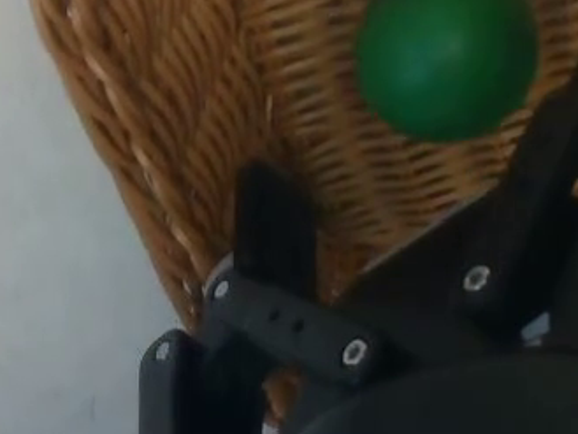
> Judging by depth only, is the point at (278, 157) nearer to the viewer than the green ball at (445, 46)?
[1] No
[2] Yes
1
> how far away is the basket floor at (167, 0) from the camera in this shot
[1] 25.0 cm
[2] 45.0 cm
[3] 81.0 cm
1
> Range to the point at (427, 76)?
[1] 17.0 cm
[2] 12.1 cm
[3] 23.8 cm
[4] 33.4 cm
3
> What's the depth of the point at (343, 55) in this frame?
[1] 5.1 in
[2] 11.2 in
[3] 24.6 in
2
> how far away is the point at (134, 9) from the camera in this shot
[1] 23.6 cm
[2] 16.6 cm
1
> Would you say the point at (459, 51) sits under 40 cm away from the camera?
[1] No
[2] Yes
2
